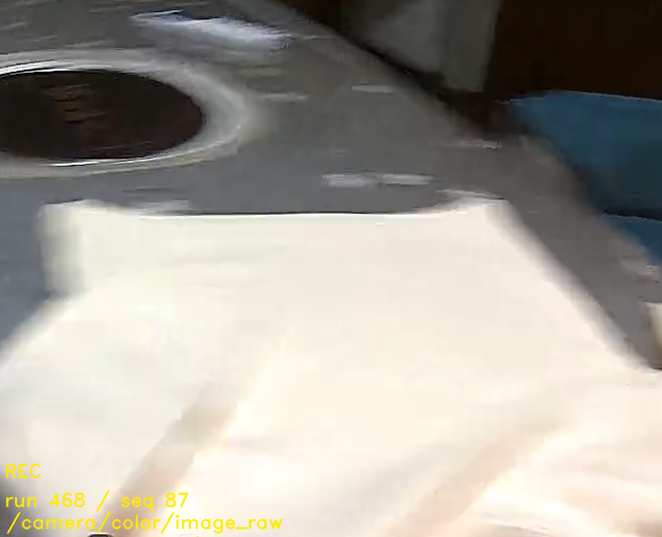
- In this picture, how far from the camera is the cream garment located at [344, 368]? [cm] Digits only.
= 33.7
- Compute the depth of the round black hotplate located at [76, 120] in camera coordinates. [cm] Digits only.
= 56.7
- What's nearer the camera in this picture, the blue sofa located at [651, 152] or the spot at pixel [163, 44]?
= spot at pixel [163, 44]
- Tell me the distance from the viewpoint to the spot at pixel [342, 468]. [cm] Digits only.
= 27.5
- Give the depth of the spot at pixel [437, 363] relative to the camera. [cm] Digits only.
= 35.4
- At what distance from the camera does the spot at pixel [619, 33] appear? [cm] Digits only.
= 224.8
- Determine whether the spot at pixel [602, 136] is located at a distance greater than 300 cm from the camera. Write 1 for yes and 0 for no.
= 0
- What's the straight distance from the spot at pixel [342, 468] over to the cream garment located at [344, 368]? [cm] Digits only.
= 6.9
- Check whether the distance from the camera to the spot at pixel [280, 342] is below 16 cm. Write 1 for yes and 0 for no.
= 0
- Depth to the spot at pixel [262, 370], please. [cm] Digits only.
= 32.0
